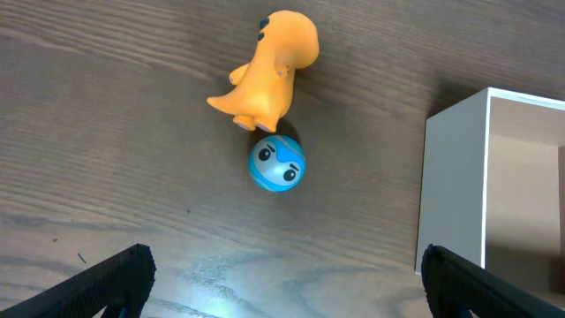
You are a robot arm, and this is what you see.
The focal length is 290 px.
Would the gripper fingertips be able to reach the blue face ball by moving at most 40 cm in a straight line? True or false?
true
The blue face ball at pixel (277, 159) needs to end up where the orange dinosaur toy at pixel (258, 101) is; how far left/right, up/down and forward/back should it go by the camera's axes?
1.9 cm to the left, 5.7 cm up, 1.1 cm forward
